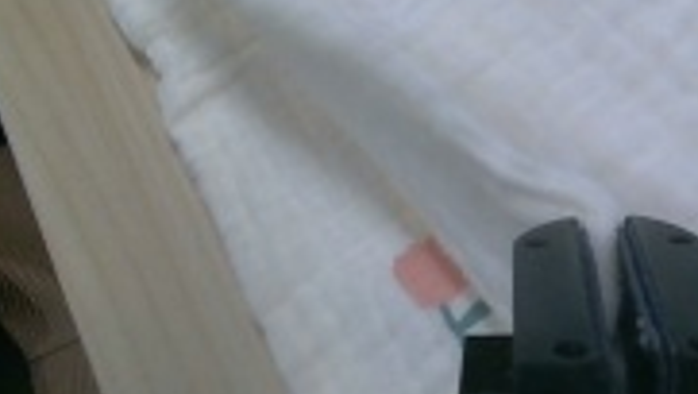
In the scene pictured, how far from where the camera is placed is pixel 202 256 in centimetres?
17.1

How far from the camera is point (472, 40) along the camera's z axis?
0.544ft

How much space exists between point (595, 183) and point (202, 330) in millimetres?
78

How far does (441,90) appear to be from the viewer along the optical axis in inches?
6.03

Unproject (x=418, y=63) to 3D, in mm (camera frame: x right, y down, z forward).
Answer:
(14, -26, 164)

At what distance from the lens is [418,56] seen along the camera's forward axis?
0.167 m

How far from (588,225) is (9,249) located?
0.236 m

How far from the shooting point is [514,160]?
0.128 meters

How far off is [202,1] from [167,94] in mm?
25

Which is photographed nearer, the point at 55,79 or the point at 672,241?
the point at 672,241

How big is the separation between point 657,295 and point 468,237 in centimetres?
5.2

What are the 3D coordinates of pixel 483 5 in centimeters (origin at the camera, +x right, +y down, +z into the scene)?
(2.8, -3.9, 17.0)

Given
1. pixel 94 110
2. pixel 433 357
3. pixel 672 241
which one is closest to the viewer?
pixel 672 241

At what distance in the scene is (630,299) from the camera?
8.7 centimetres

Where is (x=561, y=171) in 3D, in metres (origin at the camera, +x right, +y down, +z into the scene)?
(0.032, -0.004, 0.125)

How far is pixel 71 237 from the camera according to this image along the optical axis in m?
0.187

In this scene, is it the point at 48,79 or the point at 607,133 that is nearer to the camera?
the point at 607,133

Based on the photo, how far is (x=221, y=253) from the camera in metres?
0.169

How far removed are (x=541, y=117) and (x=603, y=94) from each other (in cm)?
1.1

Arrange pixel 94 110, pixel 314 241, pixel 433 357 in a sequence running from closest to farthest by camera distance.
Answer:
pixel 433 357, pixel 314 241, pixel 94 110

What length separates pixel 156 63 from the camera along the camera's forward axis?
0.671ft

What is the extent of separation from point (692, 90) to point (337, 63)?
0.068 m

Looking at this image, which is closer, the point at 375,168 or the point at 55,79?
the point at 375,168
